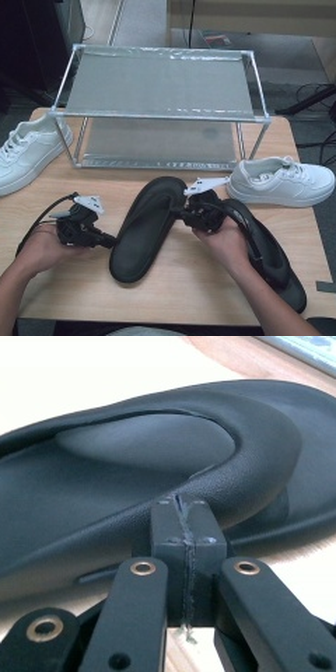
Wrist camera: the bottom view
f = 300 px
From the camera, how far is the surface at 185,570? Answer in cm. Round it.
8 cm
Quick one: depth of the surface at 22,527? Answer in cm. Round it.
16 cm
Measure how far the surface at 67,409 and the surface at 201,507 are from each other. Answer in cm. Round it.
17 cm
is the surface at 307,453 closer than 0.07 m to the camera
no
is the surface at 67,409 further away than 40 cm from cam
no
